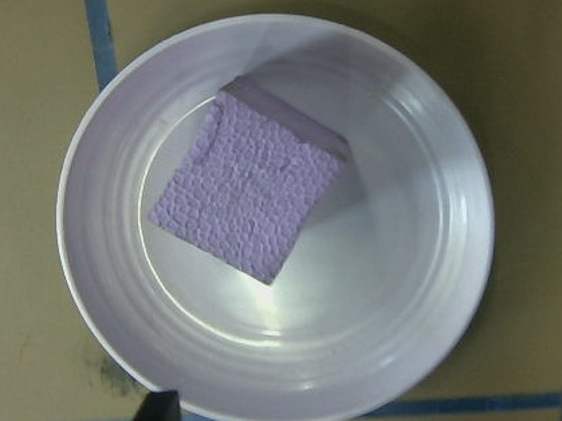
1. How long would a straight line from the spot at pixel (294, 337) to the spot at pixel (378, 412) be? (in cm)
The segment joining the spot at pixel (294, 337) and the spot at pixel (378, 412) has a length of 6.5 cm.
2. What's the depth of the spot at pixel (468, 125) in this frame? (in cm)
The camera sees the spot at pixel (468, 125) at a depth of 28.4 cm.
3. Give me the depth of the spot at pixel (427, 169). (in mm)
The spot at pixel (427, 169) appears at a camera distance of 286 mm.
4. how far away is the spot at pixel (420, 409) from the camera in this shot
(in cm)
From the lens, the spot at pixel (420, 409) is about 33.4 cm away.
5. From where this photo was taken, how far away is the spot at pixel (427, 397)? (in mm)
In this image, the depth of the spot at pixel (427, 397) is roughly 331 mm.
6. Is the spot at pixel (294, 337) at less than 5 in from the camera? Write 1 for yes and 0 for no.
0
